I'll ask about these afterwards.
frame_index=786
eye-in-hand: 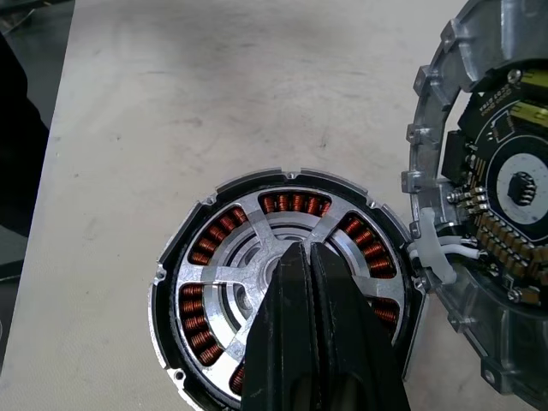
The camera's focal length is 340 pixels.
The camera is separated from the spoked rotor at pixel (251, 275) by 10 centimetres.
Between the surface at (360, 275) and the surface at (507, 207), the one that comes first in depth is the surface at (507, 207).
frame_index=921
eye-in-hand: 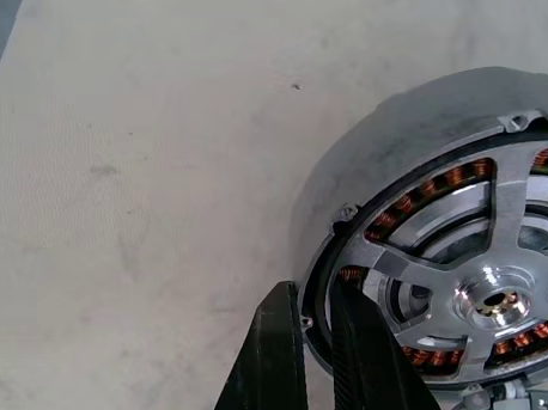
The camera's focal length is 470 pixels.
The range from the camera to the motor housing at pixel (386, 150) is 10 centimetres.
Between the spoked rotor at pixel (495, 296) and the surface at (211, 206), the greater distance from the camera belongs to the surface at (211, 206).
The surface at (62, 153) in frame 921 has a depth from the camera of 14 centimetres.
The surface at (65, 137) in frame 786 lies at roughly 18 centimetres from the camera.
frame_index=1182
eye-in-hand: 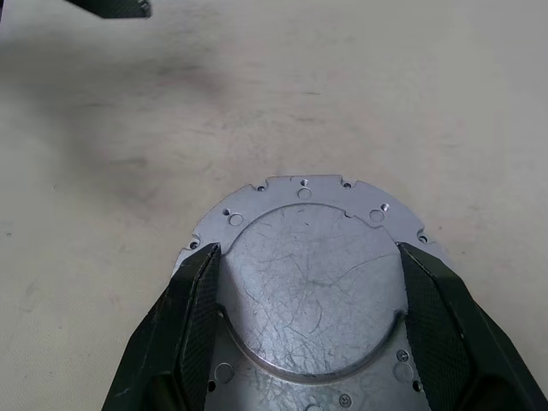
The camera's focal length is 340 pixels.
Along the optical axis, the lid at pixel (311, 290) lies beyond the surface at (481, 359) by 3 centimetres.
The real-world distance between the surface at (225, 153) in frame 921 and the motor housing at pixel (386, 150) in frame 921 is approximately 6 centimetres.
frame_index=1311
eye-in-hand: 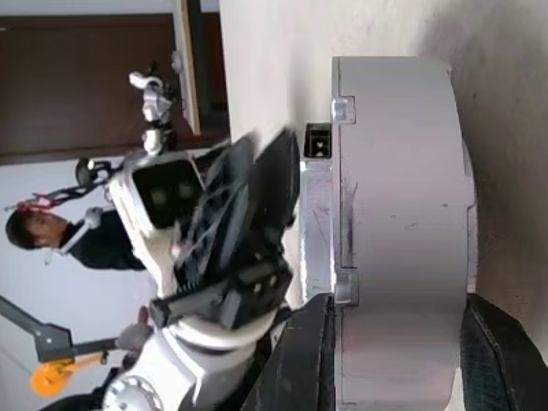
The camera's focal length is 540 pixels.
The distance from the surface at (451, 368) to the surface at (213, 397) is 21 centimetres.
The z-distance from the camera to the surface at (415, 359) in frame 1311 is 10 centimetres.
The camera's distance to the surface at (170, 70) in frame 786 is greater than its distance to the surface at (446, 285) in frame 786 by 11 centimetres.
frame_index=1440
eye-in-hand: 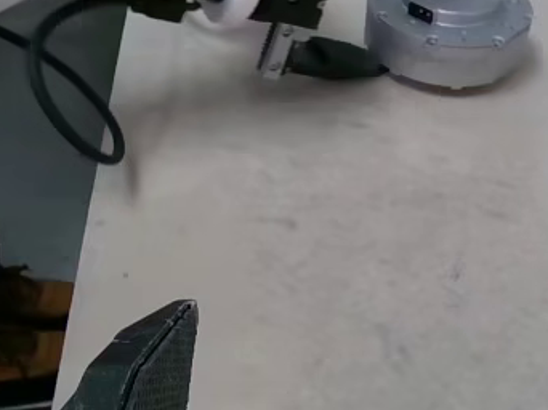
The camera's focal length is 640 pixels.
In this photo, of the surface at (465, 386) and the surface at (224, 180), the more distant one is the surface at (224, 180).
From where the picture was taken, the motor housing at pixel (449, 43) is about 32 centimetres away.
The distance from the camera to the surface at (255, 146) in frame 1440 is 32 centimetres.
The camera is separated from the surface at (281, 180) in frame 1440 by 30 centimetres.
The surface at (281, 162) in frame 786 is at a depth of 16 centimetres.
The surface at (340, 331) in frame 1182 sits 9 centimetres from the camera.
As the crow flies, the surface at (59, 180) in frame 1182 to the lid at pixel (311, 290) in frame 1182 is 16 centimetres.
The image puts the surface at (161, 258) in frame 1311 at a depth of 30 centimetres.
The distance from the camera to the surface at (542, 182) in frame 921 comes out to 9 centimetres.
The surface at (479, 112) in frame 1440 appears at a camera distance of 33 centimetres.
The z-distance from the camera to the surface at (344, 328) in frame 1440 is 24 centimetres.
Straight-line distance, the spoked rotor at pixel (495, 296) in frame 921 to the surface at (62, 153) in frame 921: 12 centimetres.
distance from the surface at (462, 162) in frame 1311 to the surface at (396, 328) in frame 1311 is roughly 3 centimetres
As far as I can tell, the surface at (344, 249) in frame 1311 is 9 centimetres from the camera.
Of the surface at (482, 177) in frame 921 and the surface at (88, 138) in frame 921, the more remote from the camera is the surface at (88, 138) in frame 921.
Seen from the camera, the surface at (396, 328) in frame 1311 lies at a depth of 9 centimetres.
